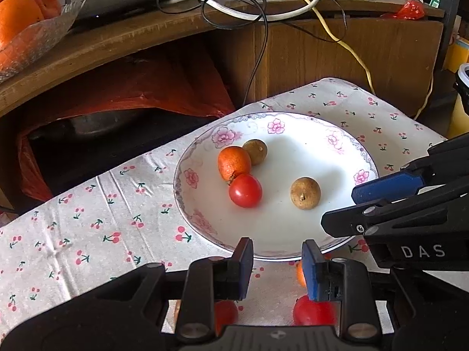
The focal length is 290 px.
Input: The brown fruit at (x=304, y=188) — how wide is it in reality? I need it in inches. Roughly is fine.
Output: Roughly 1 inch.
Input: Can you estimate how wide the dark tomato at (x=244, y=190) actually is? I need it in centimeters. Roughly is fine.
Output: Something like 3 centimeters.
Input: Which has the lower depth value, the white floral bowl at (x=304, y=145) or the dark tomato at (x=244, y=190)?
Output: It looks like the dark tomato is nearer.
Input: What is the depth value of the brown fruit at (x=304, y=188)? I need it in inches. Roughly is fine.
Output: Roughly 10 inches from the viewpoint.
